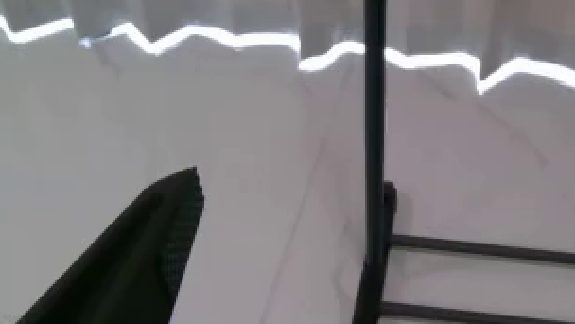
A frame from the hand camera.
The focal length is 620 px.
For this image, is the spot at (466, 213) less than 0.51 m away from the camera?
no
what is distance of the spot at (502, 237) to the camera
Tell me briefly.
Maybe 1.007 m.
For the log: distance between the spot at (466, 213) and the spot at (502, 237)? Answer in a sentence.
I'd say 0.081 m.
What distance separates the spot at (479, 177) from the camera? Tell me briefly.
Somewhere near 1.124 m.
